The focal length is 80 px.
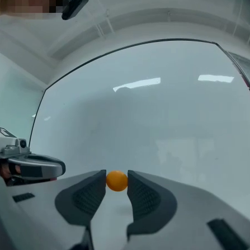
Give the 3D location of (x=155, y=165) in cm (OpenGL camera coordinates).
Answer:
(7.1, -9.0, -17.6)

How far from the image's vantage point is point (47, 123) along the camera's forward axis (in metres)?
0.358

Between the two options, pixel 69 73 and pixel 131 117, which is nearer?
pixel 131 117

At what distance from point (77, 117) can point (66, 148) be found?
0.124m

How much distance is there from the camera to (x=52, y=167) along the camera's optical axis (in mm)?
98

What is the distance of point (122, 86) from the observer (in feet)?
0.871

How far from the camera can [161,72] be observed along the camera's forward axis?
9.44 inches

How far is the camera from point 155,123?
203mm

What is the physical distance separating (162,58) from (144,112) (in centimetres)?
23.2

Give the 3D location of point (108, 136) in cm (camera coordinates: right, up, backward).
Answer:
(-4.5, -3.1, -23.0)

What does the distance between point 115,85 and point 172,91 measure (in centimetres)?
17.8

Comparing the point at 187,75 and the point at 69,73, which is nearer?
the point at 187,75

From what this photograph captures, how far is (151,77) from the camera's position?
0.245m

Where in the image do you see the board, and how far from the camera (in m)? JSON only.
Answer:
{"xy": [160, 115], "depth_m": 0.205}

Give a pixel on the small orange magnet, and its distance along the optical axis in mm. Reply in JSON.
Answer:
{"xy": [117, 180], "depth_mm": 95}

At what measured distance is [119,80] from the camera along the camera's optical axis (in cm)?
27.8

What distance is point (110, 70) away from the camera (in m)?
0.309

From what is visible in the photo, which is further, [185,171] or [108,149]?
[108,149]

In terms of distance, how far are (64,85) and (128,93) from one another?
0.434 m
